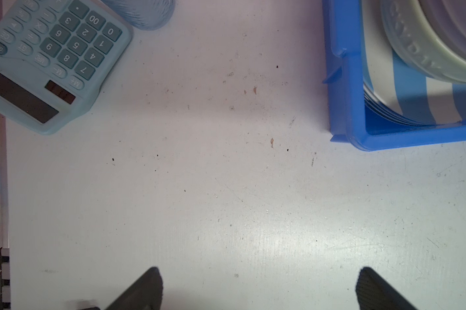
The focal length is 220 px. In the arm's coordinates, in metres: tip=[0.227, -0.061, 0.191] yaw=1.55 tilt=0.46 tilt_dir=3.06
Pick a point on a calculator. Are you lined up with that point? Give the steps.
Calculator: at (38, 52)
Where the gripper would land: (253, 198)
Error right in the image ≈ -0.235 m
Error up in the image ≈ 0.158 m
Image right, in the arm's axes = (cos(yaw), sin(yaw)) = (cos(1.55), sin(1.55)) = (0.021, 1.000)
Image up, in the arm's axes = (-sin(yaw), cos(yaw)) = (-1.000, 0.021)
Move = error right × image right + error up × image up = -0.235 × (0.021, 1.000) + 0.158 × (-1.000, 0.021) = (-0.163, -0.232) m
Goal = tip + move = (0.227, -0.061) + (-0.163, -0.232) = (0.064, -0.293) m
Length of the move = √((-0.163)² + (-0.232)²) = 0.284 m
Lined up (within 0.02 m)? 0.284 ≥ 0.02, so no
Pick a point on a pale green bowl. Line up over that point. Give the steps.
Pale green bowl: at (427, 55)
Where the gripper would land: (253, 198)
Error right in the image ≈ 0.135 m
Error up in the image ≈ 0.123 m
Image right, in the arm's axes = (cos(yaw), sin(yaw)) = (cos(1.55), sin(1.55)) = (0.021, 1.000)
Image up, in the arm's axes = (-sin(yaw), cos(yaw)) = (-1.000, 0.021)
Move = error right × image right + error up × image up = 0.135 × (0.021, 1.000) + 0.123 × (-1.000, 0.021) = (-0.120, 0.138) m
Goal = tip + move = (0.227, -0.061) + (-0.120, 0.138) = (0.107, 0.077) m
Length of the move = √((-0.120)² + 0.138²) = 0.183 m
Lined up to begin with (within 0.02 m)? 0.183 ≥ 0.02, so no
